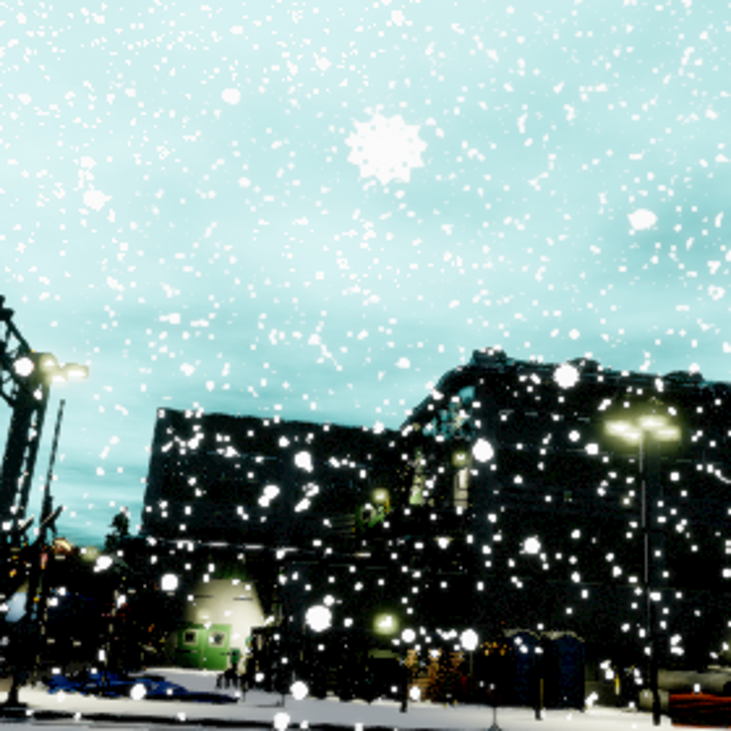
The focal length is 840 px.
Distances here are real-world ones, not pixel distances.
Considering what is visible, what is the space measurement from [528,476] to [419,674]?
9890 mm

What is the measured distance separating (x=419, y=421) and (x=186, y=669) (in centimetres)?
1962

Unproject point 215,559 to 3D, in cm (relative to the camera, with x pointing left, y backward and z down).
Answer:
(891, -5038, 1187)

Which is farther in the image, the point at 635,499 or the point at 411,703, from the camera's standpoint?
the point at 635,499

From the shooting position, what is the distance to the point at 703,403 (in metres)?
38.7

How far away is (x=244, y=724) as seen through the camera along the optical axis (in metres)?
20.8

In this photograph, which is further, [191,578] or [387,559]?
[191,578]

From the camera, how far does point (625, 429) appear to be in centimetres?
2984

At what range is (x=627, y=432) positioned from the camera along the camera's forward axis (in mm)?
30288

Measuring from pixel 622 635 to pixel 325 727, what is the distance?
786 inches

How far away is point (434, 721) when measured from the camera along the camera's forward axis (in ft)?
76.9

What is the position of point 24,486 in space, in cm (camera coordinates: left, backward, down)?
(1048, -2603, 386)

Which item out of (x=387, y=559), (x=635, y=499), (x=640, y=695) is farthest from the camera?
(x=387, y=559)

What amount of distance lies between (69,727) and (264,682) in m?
15.9

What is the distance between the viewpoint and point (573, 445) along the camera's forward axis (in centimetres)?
3902

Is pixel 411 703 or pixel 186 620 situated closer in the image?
pixel 411 703

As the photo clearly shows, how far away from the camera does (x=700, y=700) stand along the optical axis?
26972 mm

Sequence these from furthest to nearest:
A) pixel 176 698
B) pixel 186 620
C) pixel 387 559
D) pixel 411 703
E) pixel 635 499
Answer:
1. pixel 186 620
2. pixel 387 559
3. pixel 635 499
4. pixel 411 703
5. pixel 176 698

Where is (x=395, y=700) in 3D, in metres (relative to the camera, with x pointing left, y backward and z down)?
(-1.23, -33.08, 13.32)

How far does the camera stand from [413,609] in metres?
35.6

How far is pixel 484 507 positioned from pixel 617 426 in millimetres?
9342

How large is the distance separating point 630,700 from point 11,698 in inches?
1017

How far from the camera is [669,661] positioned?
36281 millimetres
